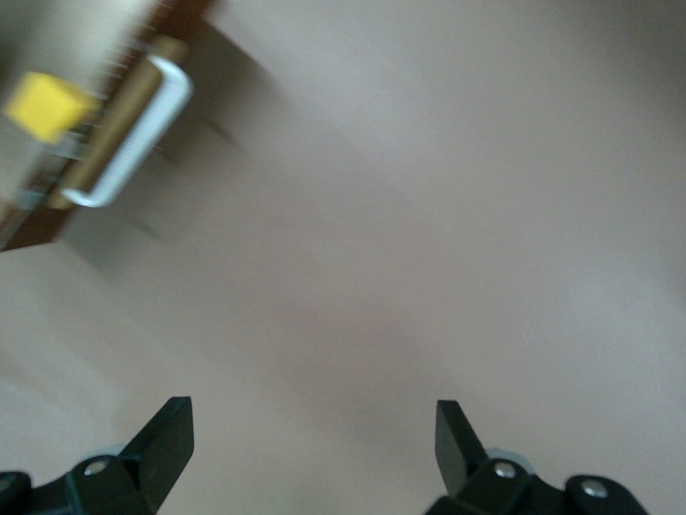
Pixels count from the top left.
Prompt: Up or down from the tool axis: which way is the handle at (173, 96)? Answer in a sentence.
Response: In the end effector's frame, the vertical direction toward the handle at (173, 96) is up.

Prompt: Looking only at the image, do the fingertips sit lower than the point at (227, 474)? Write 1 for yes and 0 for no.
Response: 0.

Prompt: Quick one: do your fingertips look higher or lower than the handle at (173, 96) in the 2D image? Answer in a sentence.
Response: The fingertips are lower in the 2D image.

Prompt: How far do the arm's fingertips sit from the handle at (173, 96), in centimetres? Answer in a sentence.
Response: The gap between the jaw tips and the handle at (173, 96) is about 32.8 centimetres.

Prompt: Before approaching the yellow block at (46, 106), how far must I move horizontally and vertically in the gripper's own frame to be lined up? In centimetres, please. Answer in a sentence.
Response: The alignment correction needed for the yellow block at (46, 106) in the gripper's own frame is 26.2 centimetres to the left and 17.4 centimetres up.

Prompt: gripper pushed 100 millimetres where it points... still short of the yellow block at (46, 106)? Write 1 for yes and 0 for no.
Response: 1

